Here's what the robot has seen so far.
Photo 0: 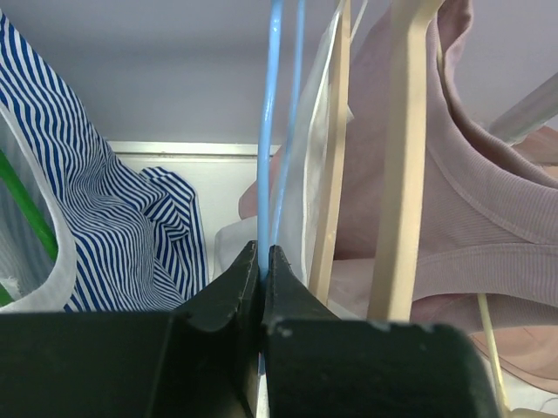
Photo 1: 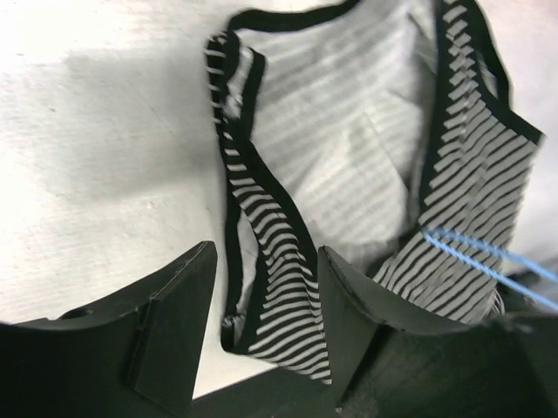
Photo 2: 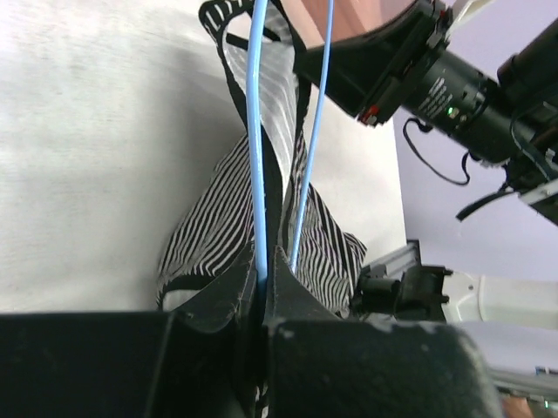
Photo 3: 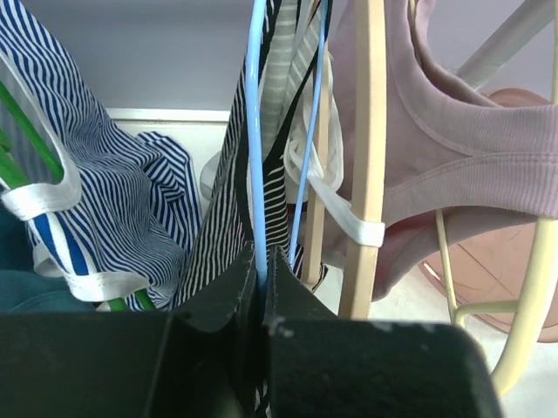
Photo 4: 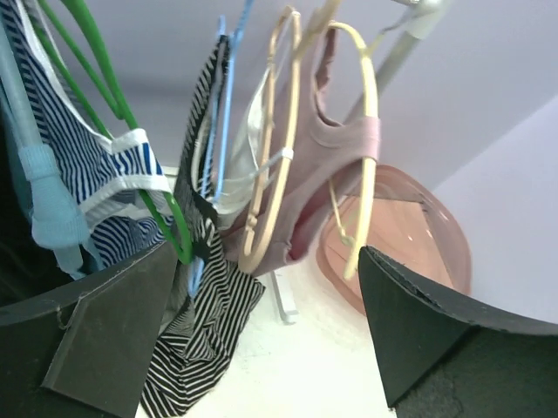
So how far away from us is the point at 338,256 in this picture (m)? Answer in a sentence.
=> The camera's distance to the point at 338,256 comes out to 0.818 meters.
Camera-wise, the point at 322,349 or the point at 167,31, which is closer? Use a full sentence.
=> Of the point at 322,349 and the point at 167,31, the shallower in depth is the point at 167,31.
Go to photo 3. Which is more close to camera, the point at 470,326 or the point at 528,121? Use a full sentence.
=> Between the point at 470,326 and the point at 528,121, the one closer to the camera is the point at 528,121.
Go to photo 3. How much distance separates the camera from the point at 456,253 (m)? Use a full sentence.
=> Along the camera's viewing axis, the point at 456,253 is 0.620 meters out.
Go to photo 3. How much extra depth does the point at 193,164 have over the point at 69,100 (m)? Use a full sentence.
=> Seen from the camera, the point at 193,164 lies further off than the point at 69,100 by about 0.271 meters.
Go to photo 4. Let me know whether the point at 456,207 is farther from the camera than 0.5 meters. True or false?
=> True.
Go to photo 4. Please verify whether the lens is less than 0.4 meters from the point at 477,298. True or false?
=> False.
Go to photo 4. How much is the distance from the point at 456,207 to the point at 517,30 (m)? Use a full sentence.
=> Taking depth into account, the point at 456,207 and the point at 517,30 are 0.513 meters apart.
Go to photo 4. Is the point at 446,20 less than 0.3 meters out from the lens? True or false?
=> False.
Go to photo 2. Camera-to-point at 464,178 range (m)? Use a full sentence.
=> By my estimate, the point at 464,178 is 0.763 meters from the camera.
